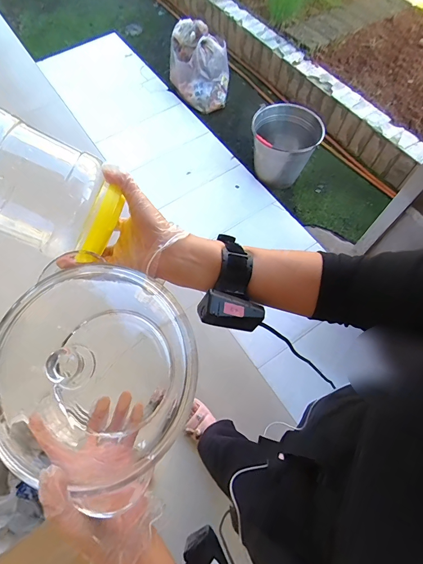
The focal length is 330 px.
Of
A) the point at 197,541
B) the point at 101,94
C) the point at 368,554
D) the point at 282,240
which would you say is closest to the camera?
the point at 368,554

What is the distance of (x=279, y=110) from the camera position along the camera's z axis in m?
1.48

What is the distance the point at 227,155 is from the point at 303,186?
41.6 cm

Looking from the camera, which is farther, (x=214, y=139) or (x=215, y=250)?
(x=214, y=139)

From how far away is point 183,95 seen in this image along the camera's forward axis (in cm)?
177.3

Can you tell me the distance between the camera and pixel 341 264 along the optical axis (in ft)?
1.28

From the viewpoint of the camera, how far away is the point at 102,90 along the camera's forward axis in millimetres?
1845

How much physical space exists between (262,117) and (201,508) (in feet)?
5.12

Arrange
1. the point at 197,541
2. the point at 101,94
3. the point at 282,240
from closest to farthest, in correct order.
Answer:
the point at 197,541
the point at 282,240
the point at 101,94

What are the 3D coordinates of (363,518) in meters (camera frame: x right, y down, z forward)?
(0.117, 0.182, 0.272)

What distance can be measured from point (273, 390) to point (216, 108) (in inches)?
58.21

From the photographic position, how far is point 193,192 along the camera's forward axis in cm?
168.8

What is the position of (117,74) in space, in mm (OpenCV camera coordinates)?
(-549, -1215, 1868)

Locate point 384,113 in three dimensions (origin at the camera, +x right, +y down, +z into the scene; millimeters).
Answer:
(846, -827, 1619)

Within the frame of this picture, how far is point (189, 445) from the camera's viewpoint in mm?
1156

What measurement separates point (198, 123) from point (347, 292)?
5.361 feet

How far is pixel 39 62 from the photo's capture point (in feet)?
6.26

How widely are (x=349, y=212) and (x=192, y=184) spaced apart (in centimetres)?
77.8

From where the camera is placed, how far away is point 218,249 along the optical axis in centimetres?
37.7

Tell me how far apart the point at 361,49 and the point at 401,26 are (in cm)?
28.7

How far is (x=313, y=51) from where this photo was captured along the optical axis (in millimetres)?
1698

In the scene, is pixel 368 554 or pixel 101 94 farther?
pixel 101 94

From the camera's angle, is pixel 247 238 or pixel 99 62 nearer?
pixel 247 238
